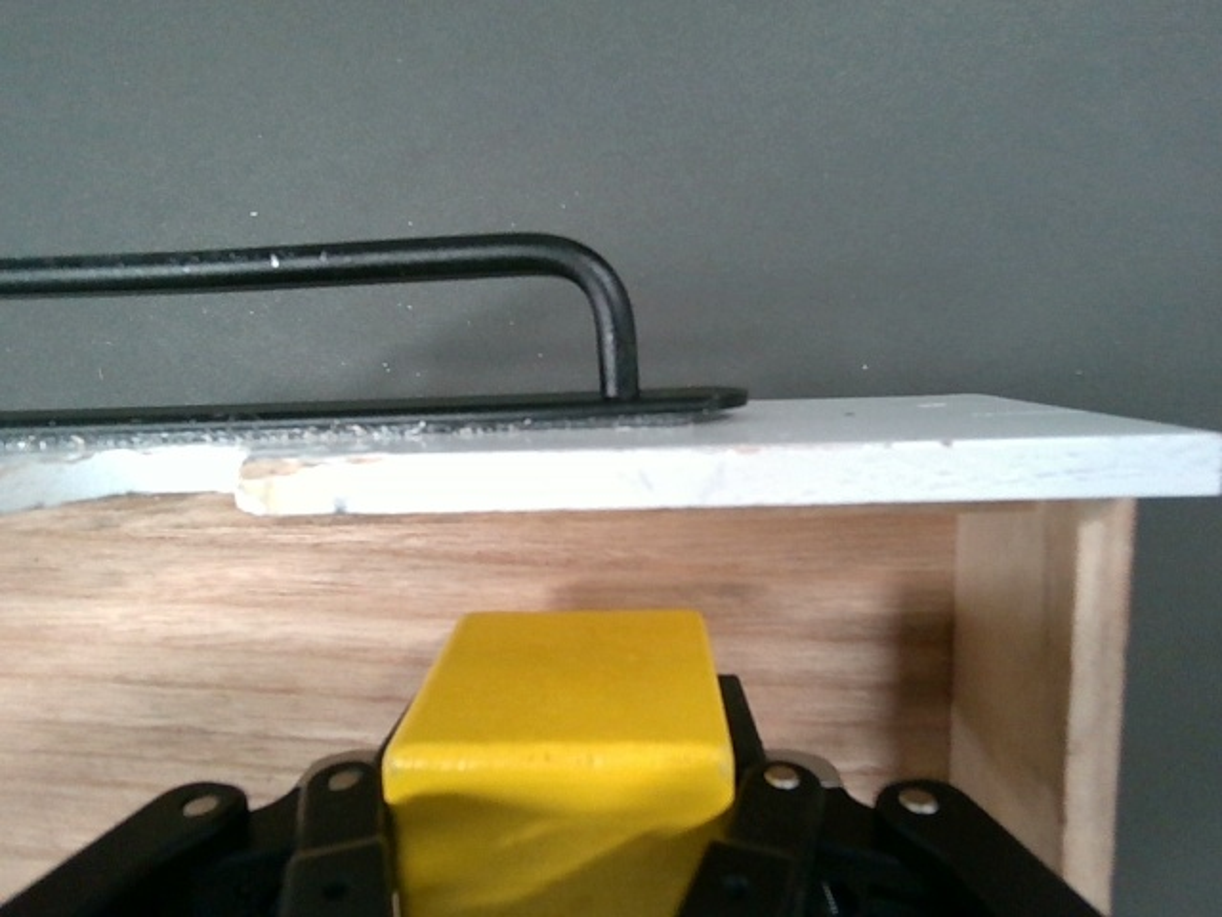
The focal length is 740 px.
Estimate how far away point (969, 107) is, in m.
0.265
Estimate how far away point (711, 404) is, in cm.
13.8
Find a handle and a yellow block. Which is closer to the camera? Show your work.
Handle: at (516, 253), depth ~ 13.7 cm
Yellow block: at (558, 763), depth ~ 9.8 cm
Depths: 9.8 < 13.7
Closer to the camera: yellow block
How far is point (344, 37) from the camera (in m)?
0.267
